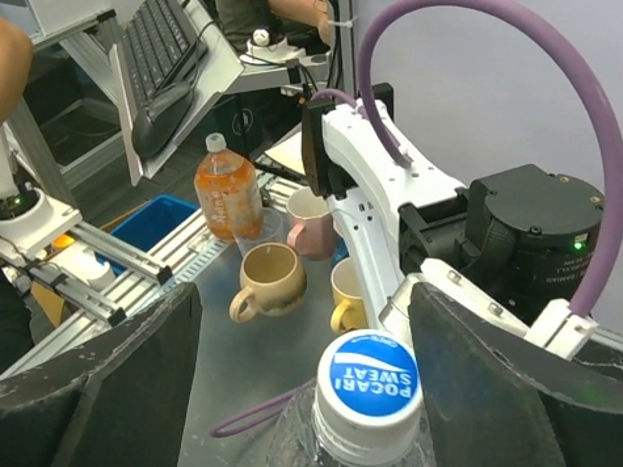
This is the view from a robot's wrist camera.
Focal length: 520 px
(1) Which side of the cap @ (x=367, y=404), right or left from the camera's view, is nearer to the bottle @ (x=224, y=182) for a hand to reach in?
Solution: left
(2) Were this image turned on its side counterclockwise, would the bottle @ (x=224, y=182) be shown above or below the cap @ (x=367, y=404)?
Solution: below
(3) Suppose the bottle @ (x=224, y=182) and the cap @ (x=367, y=404) traded spots. Would the bottle @ (x=224, y=182) then be farther from the camera than the cap @ (x=367, y=404)?
Solution: no
(4) If the photo is trimmed a little at a time from the bottom, which of the bottle @ (x=224, y=182) or the cap @ (x=367, y=404) gets cut off first?
Solution: the cap
